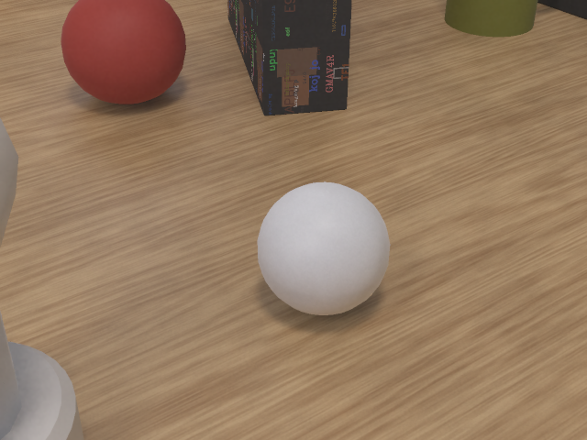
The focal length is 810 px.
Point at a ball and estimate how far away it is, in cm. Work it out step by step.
Location: (323, 248)
Edges: (323, 182), (323, 314)
Size in the image = 314 - 182 = 132 px
Actual size ~ 5.5 cm
Distance = focal length * actual size / size in the image = 810 * 5.5 / 132 = 33.8 cm
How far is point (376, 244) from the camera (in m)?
0.33
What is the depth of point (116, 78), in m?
0.49
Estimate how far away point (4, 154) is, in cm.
23.7
